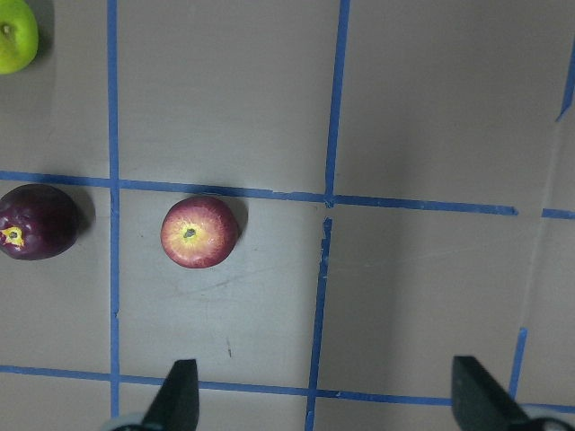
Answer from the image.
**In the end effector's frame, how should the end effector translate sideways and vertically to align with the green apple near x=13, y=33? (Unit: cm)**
left 27.7 cm and up 20.4 cm

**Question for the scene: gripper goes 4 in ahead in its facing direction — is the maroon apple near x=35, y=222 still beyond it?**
yes

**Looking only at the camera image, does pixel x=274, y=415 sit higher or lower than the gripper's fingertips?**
lower

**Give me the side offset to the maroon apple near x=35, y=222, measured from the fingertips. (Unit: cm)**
left 26.0 cm

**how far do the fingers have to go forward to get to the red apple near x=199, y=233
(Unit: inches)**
9.9 in

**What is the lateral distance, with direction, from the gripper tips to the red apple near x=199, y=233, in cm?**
left 10.3 cm

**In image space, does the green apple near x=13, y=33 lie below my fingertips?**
no

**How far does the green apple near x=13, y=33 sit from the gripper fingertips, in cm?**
42.8 cm

